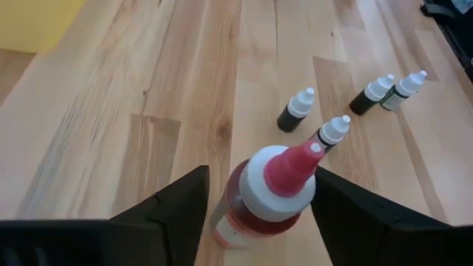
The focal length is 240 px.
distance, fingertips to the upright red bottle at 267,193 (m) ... 0.027
